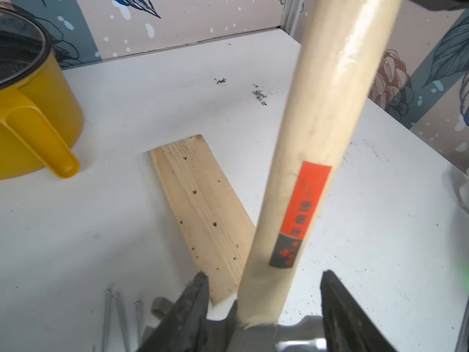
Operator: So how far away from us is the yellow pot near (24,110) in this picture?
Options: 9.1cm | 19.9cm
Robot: 19.9cm
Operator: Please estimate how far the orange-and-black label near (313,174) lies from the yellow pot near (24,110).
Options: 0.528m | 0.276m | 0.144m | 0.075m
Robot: 0.276m
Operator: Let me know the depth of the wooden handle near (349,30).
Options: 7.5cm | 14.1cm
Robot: 7.5cm
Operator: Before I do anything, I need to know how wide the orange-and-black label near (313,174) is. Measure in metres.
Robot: 0.013m
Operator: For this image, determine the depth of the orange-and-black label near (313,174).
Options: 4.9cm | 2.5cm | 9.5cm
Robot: 9.5cm
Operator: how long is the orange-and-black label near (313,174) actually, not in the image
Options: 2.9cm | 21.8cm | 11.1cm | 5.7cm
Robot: 5.7cm
